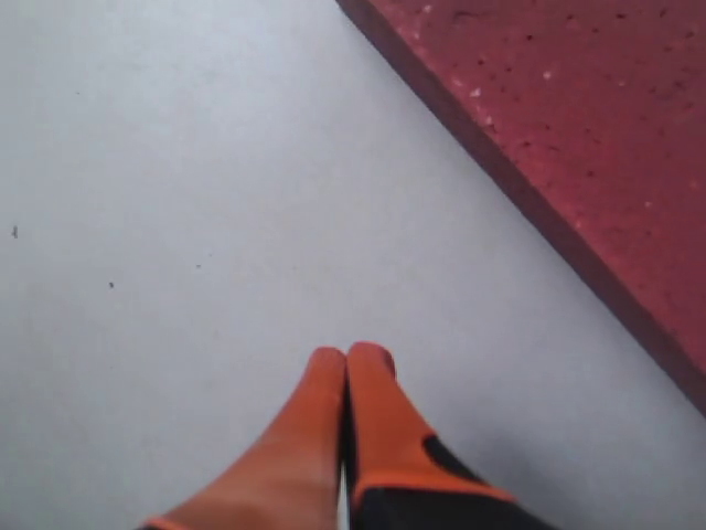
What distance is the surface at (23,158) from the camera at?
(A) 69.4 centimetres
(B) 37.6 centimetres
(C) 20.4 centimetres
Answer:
(C) 20.4 centimetres
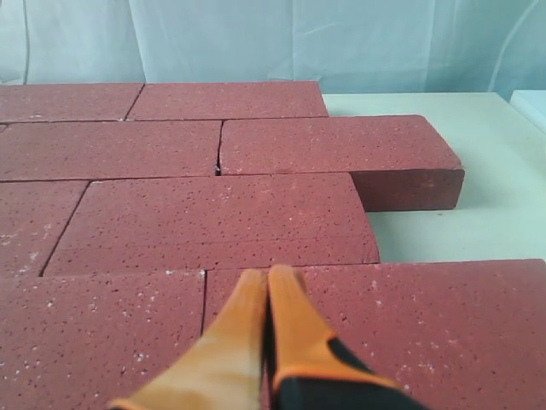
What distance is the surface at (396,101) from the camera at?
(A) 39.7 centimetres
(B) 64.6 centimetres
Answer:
(B) 64.6 centimetres
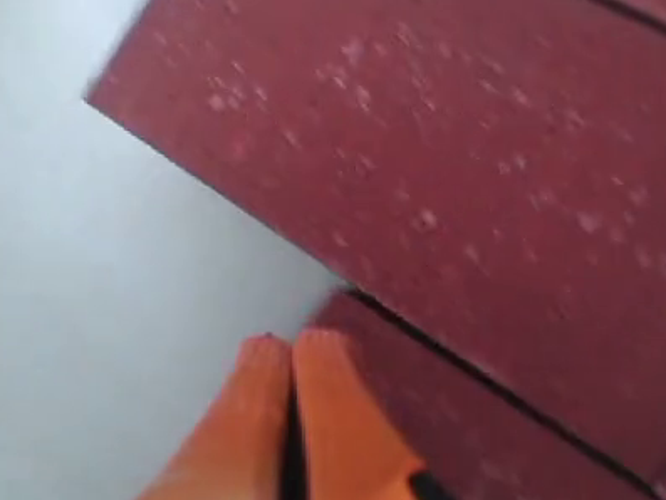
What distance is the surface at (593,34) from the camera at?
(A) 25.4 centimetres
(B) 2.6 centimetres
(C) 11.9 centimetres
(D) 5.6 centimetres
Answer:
(A) 25.4 centimetres
